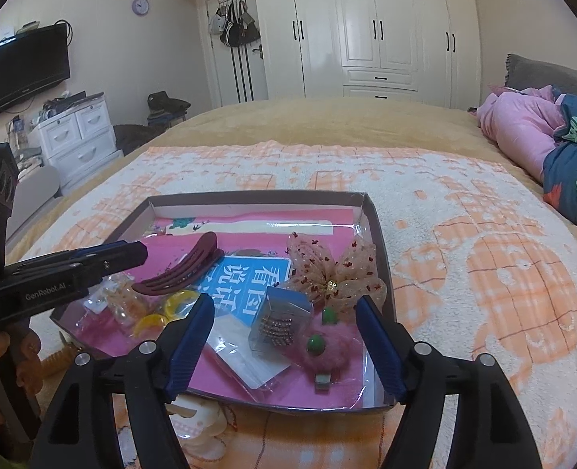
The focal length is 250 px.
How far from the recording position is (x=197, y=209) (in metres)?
0.312

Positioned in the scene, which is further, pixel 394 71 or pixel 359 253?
pixel 394 71

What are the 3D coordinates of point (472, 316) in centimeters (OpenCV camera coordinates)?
(15.9, 7.0, 15.9)

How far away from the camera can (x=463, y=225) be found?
0.253 meters

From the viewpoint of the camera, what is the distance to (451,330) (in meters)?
0.155

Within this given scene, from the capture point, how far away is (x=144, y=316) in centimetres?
18.1

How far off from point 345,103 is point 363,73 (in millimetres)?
1378

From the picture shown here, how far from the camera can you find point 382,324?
0.284 ft

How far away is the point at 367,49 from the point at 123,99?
7.645 ft

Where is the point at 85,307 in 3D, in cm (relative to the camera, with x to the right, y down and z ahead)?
(-21.7, 7.8, 18.6)

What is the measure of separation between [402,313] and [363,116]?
845mm

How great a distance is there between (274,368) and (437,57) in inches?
111.41

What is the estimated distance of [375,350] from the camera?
0.085m

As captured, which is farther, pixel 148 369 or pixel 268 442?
pixel 268 442

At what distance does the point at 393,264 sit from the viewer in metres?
0.223

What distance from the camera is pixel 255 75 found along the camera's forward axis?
8.499 ft

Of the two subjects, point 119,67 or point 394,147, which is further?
point 119,67

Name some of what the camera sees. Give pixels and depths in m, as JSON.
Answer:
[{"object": "tray", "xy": [385, 262], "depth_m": 0.182}, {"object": "dotted tulle bow", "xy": [335, 278], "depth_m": 0.189}, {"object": "hair clip", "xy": [184, 272], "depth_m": 0.215}]
